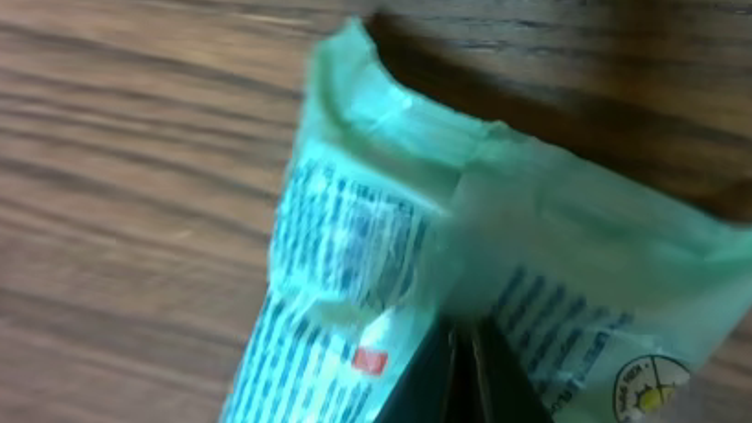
The teal packet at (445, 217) is at a depth of 3.6 inches.
Compared with the fingertips, the teal packet sits off to the side by 0.1 inches left.
